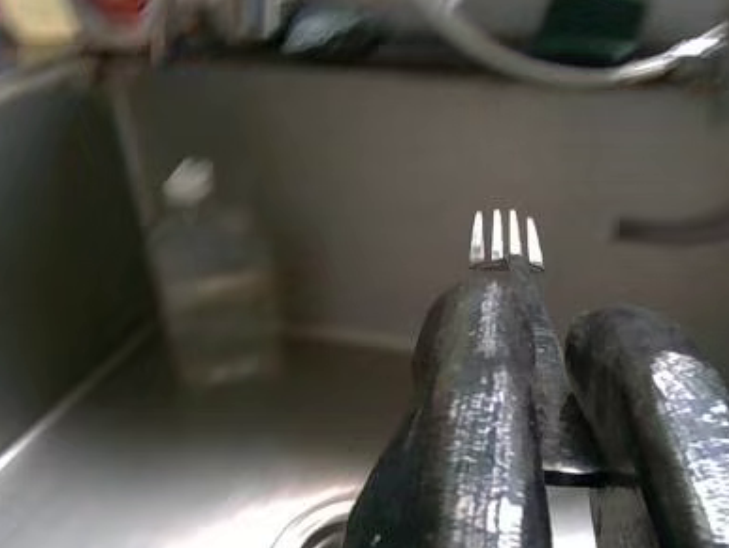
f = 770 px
Given the spot at pixel (562, 415) and the spot at pixel (97, 2), return the one farther from the camera.
A: the spot at pixel (97, 2) B: the spot at pixel (562, 415)
Answer:
A
Report the depth value at the spot at pixel (309, 547).
A: 0.715 meters B: 0.452 meters
Answer:
B
How far does the camera sit from the spot at pixel (714, 193)?
A: 0.436 meters B: 0.214 meters C: 0.887 meters
Answer:
A
Could you estimate how far the spot at pixel (307, 499) is from the camera?
A: 0.240 meters B: 0.485 meters
Answer:
B
Depth estimate for the spot at pixel (80, 64), please.
A: 0.556 meters B: 0.919 meters C: 1.520 meters
Answer:
A
How far away from the viewer does the spot at pixel (291, 456) sit?
A: 0.522 meters B: 0.828 meters
Answer:
A
